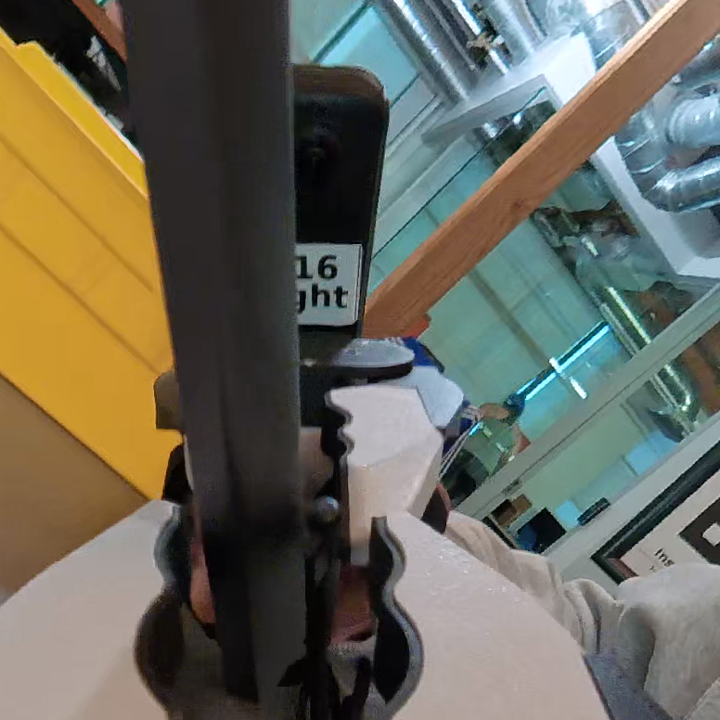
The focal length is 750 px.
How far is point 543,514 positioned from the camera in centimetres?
453.6

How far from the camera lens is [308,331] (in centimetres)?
28.5

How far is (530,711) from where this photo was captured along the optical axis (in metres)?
0.077

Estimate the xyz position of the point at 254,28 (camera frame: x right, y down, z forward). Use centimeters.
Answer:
(-1.1, -3.0, 8.5)

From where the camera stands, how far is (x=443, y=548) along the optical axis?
0.357 ft

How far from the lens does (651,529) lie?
36.25 inches

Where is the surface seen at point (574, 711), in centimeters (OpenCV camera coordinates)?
(2.4, 3.9, 7.7)

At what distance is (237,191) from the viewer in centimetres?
8.8

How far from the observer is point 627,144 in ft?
14.083

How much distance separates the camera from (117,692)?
0.250ft

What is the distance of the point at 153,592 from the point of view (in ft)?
0.308
